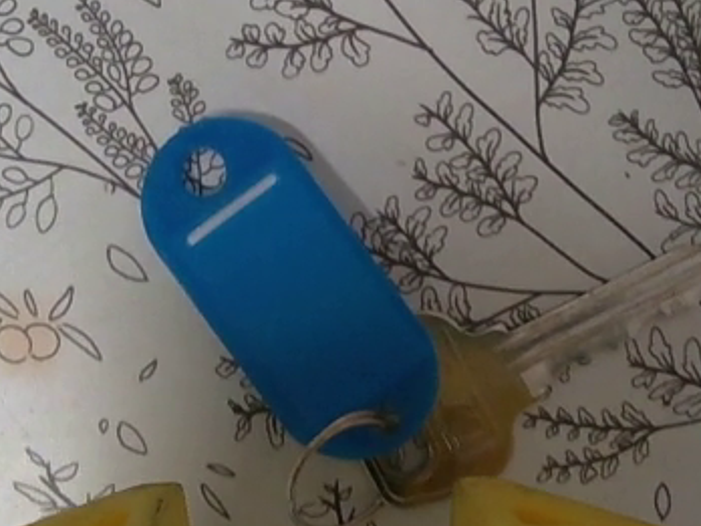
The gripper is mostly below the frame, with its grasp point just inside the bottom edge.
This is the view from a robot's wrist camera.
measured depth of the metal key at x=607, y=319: 4.1 inches
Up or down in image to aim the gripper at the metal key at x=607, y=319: up
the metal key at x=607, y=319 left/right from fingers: right: 1.5 inches
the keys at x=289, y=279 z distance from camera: 3.9 inches
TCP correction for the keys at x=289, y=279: left: 0.1 inches; up: 0.9 inches
